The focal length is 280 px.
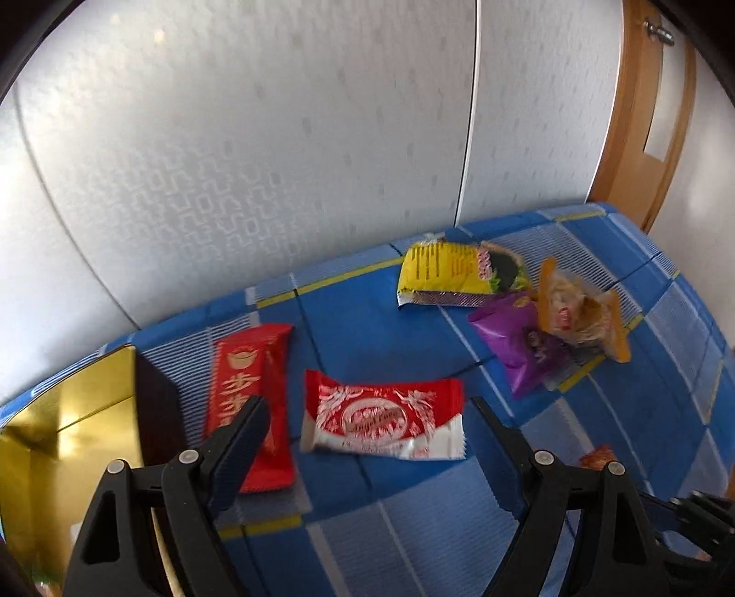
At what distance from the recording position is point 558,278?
0.577ft

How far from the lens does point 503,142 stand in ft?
0.827

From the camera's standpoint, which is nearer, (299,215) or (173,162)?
(173,162)

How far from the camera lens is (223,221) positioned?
20.9 centimetres

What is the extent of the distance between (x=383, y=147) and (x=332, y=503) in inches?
10.67

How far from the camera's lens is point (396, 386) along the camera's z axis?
0.152 metres

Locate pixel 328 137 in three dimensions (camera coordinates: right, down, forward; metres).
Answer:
(-0.031, -0.148, 0.193)

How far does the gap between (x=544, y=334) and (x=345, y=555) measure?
175mm

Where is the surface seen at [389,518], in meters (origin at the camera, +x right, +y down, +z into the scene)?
(0.013, 0.106, 0.123)

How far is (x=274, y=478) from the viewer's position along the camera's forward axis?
130 mm

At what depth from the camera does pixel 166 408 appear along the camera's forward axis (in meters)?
0.140

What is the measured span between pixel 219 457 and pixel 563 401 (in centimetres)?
19.8

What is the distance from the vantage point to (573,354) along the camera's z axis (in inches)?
6.81

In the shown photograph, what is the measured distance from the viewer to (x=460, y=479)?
0.133 m

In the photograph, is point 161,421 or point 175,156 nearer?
point 161,421

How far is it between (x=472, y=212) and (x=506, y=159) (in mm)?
86

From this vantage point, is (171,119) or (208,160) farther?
(208,160)

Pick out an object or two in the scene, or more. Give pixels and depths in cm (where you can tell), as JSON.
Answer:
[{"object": "red-and-white wrapper", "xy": [381, 420], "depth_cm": 14.3}, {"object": "white wall", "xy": [276, 138], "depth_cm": 17.7}, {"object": "gold tray", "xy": [69, 441]}]
